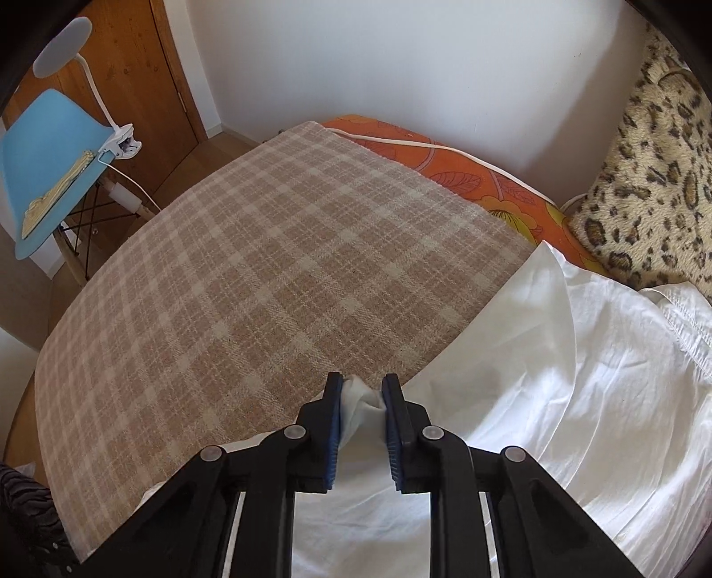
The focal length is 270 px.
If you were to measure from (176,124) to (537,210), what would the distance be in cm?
155.1

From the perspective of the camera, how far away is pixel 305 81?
1.544 ft

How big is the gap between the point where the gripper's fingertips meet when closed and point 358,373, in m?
0.028

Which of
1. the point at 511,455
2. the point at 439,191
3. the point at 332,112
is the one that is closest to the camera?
the point at 511,455

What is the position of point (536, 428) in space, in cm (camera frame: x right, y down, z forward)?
(10.0, 6.7, 12.1)

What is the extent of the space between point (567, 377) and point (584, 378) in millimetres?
19

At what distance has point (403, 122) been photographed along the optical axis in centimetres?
39.3

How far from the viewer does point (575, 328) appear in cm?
15.0

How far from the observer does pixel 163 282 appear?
0.670 feet

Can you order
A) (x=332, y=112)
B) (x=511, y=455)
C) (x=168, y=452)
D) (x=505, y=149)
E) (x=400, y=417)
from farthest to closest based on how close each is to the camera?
(x=332, y=112) → (x=505, y=149) → (x=168, y=452) → (x=400, y=417) → (x=511, y=455)

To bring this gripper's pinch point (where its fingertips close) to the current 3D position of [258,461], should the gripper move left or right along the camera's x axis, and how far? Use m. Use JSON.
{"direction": "left", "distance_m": 0.029}

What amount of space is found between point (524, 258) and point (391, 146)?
0.668ft

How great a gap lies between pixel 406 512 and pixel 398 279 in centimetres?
14.7

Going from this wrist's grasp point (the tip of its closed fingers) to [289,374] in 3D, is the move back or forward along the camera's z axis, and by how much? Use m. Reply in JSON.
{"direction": "forward", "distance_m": 0.029}

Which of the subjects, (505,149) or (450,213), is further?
(505,149)

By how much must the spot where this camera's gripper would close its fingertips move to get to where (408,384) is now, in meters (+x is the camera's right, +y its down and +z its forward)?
(0.025, 0.004, 0.011)

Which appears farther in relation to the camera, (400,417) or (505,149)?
(505,149)

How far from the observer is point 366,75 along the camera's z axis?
353mm

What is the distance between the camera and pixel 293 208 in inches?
9.11

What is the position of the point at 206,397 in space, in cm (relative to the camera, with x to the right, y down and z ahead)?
(-10.0, 5.7, 15.3)

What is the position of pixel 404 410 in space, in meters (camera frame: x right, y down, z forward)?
(0.016, 0.035, 0.090)

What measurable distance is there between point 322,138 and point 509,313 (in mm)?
300

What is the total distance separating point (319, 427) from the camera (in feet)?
0.268

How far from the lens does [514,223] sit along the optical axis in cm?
21.4

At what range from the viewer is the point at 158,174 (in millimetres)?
953

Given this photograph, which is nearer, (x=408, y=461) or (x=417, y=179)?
(x=408, y=461)

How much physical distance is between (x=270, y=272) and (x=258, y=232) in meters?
0.050
